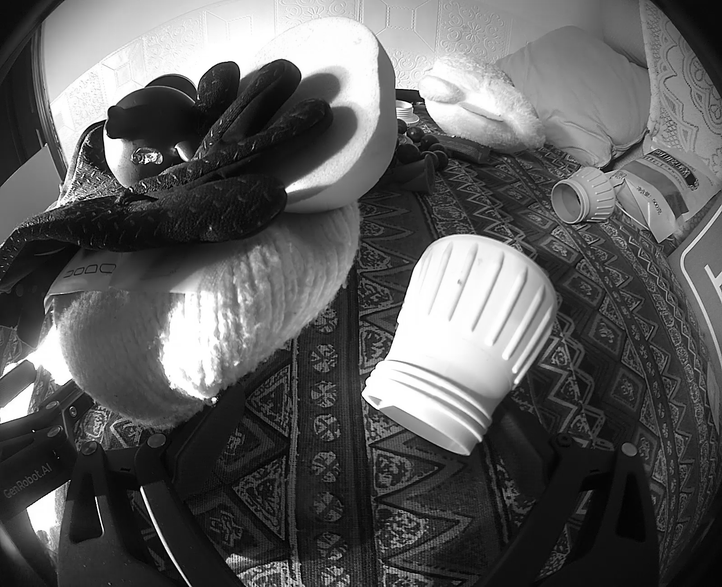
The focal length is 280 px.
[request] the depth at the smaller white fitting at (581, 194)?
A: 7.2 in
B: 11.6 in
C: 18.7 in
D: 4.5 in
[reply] A
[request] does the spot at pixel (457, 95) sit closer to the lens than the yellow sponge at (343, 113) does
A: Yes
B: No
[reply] B
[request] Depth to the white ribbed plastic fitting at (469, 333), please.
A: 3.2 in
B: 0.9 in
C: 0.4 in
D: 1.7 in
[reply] A
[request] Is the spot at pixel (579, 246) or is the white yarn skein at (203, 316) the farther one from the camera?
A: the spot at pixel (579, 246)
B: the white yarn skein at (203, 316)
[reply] A
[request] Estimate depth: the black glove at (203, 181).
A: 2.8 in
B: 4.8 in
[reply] A
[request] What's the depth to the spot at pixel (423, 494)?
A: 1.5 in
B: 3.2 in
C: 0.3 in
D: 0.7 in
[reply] B
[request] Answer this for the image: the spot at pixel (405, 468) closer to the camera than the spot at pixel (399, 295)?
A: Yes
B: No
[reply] A
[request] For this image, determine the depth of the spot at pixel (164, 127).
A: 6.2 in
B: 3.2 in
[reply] B
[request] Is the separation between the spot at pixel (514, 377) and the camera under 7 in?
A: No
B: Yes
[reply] B
